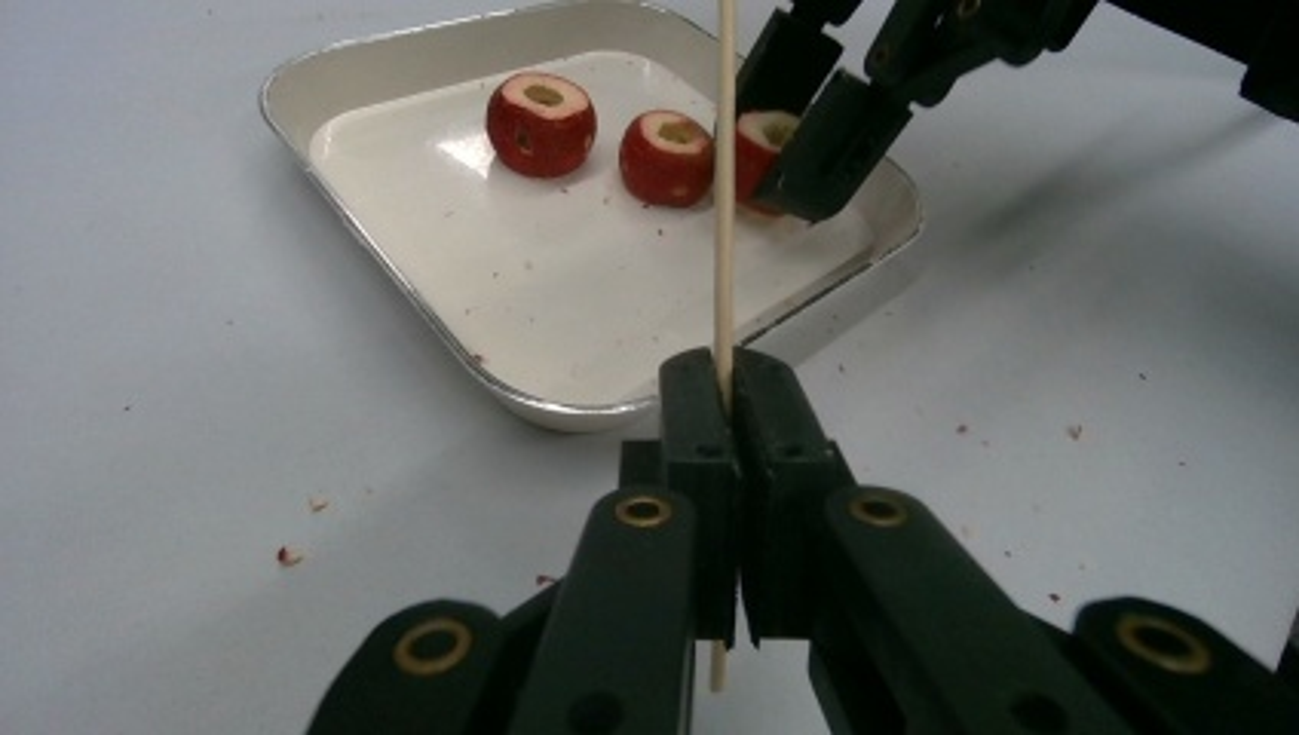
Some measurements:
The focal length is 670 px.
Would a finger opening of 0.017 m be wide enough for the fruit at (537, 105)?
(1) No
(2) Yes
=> (1)
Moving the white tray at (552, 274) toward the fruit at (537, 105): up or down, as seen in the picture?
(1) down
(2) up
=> (2)
